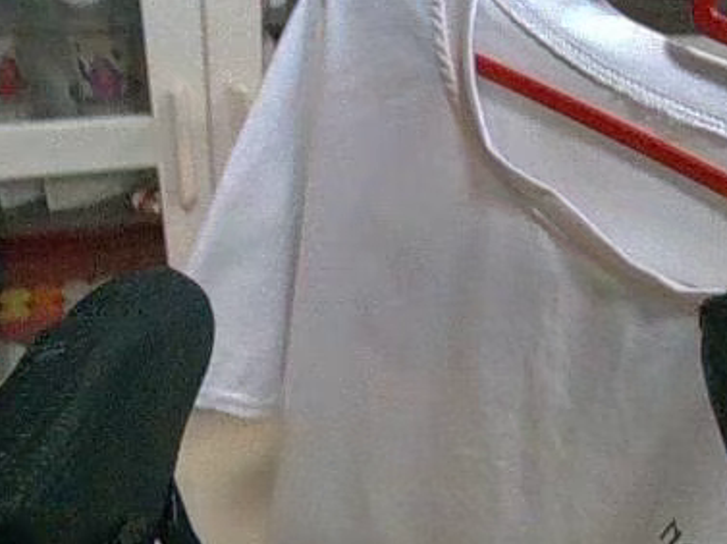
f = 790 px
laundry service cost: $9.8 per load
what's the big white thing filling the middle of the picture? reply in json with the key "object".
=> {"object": "shirt"}
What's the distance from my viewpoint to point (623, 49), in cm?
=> 29
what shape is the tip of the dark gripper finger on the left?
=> the tip of the left gripper finger is rounded.
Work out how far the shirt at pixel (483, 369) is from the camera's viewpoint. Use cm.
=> 39
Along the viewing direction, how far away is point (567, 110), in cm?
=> 29
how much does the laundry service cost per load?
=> it costs $9.8 per load.
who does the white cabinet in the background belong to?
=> i can't tell who owns the cabinet from a photo.
